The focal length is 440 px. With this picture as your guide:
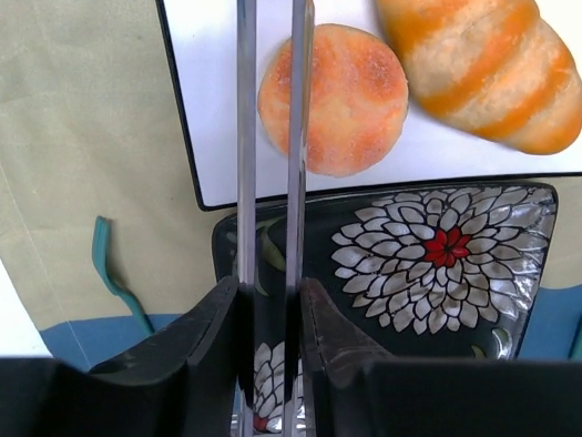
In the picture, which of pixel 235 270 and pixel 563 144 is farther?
pixel 235 270

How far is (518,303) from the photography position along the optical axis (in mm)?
279

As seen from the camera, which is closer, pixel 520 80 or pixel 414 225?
pixel 520 80

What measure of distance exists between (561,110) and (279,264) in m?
0.16

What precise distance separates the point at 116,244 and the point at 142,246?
1.5 centimetres

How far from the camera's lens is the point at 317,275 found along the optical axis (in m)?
0.27

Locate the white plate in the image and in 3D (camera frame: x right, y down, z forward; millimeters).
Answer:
(217, 79), at (-34, -65, 205)

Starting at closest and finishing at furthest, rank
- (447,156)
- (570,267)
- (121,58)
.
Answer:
1. (121,58)
2. (447,156)
3. (570,267)

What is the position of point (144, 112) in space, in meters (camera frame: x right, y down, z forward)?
(-0.074, -0.053, 0.220)

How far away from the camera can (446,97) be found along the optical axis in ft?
0.64

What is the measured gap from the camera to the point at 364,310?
0.359 feet

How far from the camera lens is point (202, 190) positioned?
0.737 ft

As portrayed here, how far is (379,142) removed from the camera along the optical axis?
0.20m

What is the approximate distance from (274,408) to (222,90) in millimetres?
228

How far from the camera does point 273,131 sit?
19.7 centimetres

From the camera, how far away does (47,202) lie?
9.61 inches

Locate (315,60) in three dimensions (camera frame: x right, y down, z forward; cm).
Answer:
(1.0, -6.4, 17.9)

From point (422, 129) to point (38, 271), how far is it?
0.794ft
